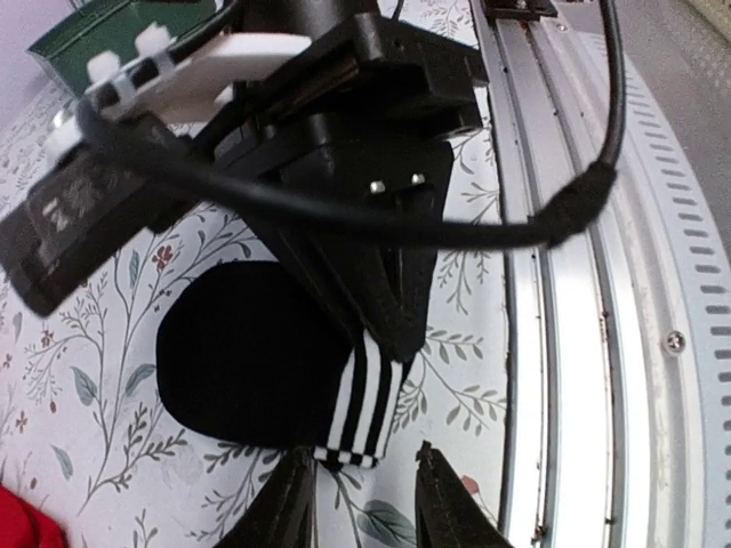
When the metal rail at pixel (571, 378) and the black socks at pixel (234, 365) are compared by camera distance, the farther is the black socks.
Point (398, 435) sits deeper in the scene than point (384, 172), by 24 millimeters.
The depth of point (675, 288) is 143 millimeters.
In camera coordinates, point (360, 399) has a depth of 127 millimeters.
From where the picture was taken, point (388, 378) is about 133 millimeters away.
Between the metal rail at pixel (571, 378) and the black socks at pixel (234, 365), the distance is 142 millimeters.
